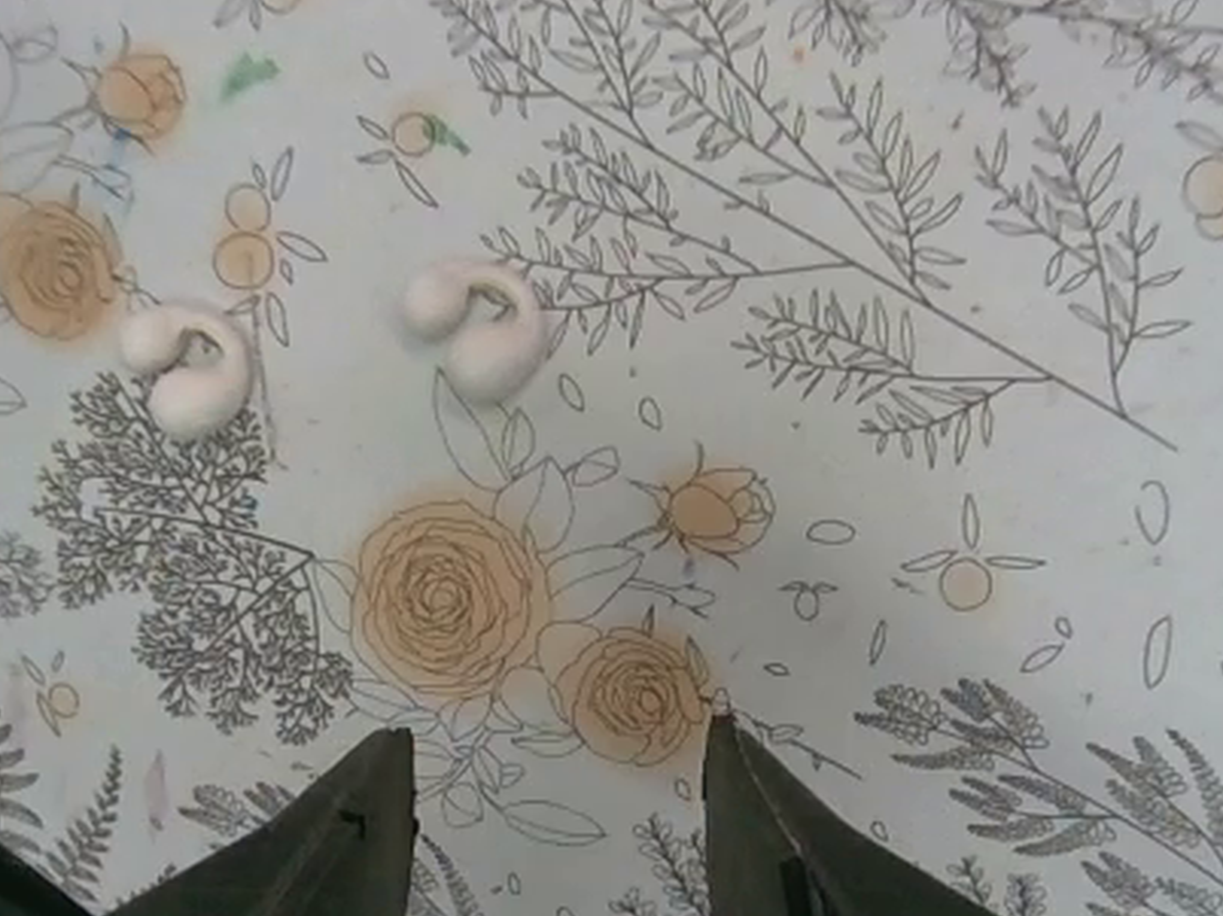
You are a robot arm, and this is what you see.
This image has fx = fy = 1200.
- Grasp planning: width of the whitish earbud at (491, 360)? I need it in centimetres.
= 1.9
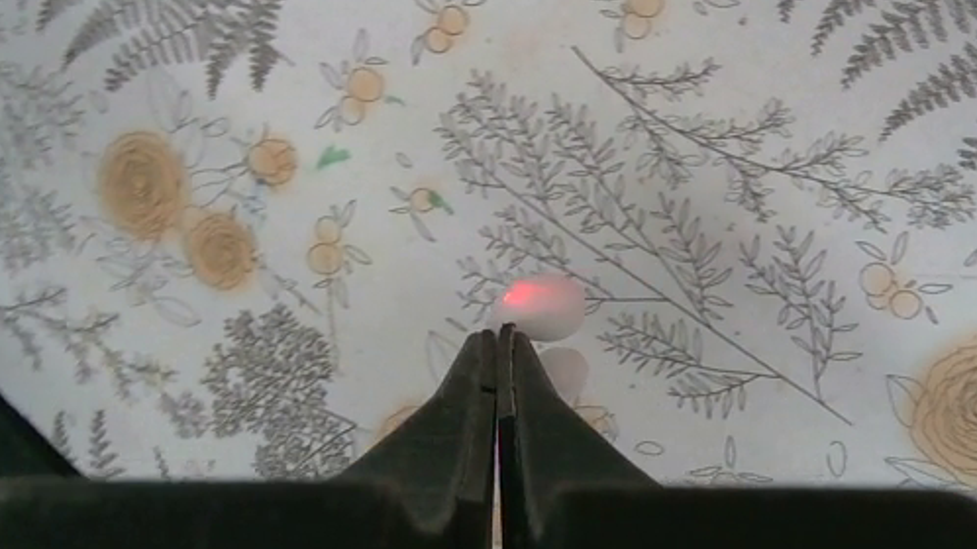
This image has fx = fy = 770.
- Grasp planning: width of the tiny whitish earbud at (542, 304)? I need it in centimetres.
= 1.7
